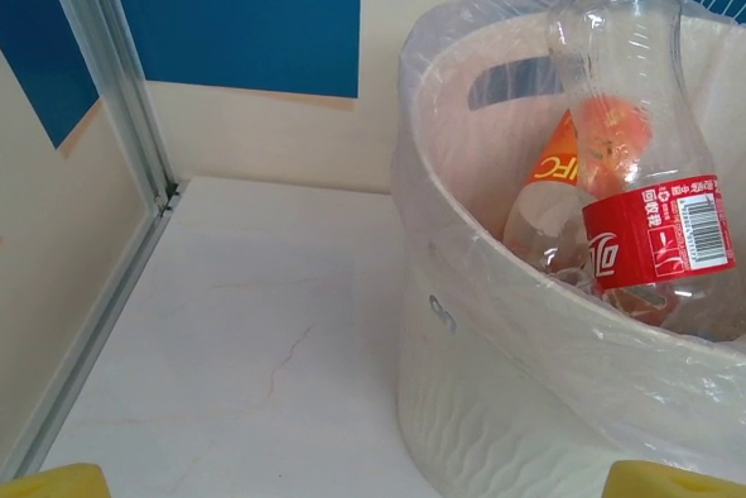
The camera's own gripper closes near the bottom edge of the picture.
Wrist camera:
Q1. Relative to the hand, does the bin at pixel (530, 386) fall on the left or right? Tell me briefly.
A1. From what I can see, right.

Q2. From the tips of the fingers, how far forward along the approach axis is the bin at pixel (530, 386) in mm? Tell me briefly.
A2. 109 mm or so.

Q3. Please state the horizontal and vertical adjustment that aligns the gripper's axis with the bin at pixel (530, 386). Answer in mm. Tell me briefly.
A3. Shift 77 mm right and 54 mm down.

